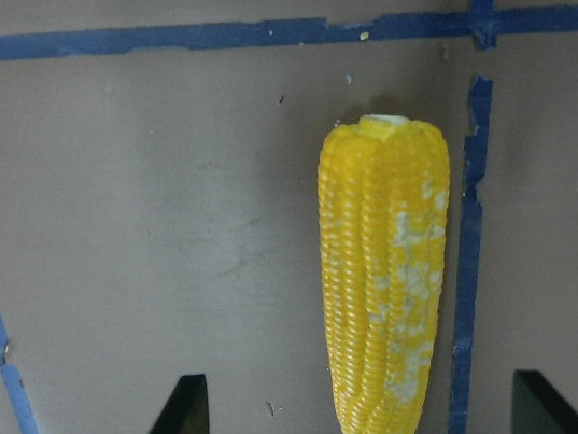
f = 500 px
> Compute the distance between the fingertips and the corn seen at x=382, y=190. I need it in centimeters. Reply in plain English.
Distance is 6.7 centimetres.
